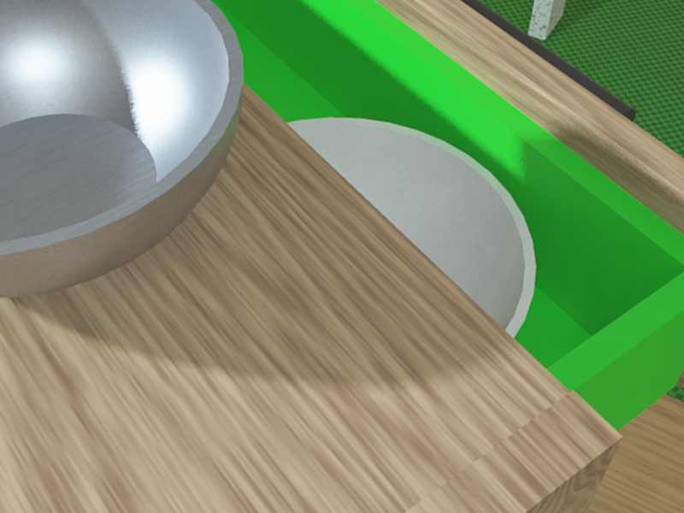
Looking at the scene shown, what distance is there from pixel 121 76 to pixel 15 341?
73 millimetres

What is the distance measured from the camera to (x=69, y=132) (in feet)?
0.735

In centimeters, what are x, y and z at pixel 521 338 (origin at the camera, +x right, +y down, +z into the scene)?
(5.5, 2.5, 28.5)

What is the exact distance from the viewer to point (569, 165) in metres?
0.261

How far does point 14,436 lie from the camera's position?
175 mm

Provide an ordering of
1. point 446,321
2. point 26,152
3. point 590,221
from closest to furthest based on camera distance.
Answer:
point 446,321 → point 26,152 → point 590,221

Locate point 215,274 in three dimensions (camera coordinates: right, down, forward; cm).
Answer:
(-2.8, 0.4, 20.1)

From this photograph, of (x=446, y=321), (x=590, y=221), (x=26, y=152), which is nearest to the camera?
(x=446, y=321)

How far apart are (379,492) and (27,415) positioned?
6.9 cm

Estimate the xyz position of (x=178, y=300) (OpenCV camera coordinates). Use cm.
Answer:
(-3.5, 0.9, 19.6)

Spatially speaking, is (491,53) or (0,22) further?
(491,53)

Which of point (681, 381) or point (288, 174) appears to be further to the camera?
point (681, 381)

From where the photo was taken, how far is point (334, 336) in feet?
0.625

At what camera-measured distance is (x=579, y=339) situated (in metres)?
0.285

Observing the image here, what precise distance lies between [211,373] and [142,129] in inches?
2.74

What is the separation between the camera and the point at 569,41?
6.579 ft

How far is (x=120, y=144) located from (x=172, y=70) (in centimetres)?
2.1

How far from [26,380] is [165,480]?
3.7cm

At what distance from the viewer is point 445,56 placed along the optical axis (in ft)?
0.959

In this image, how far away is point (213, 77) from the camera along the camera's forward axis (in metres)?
0.208

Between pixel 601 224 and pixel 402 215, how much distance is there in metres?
0.069

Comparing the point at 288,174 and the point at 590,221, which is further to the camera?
the point at 590,221

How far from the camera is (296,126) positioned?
0.975 ft
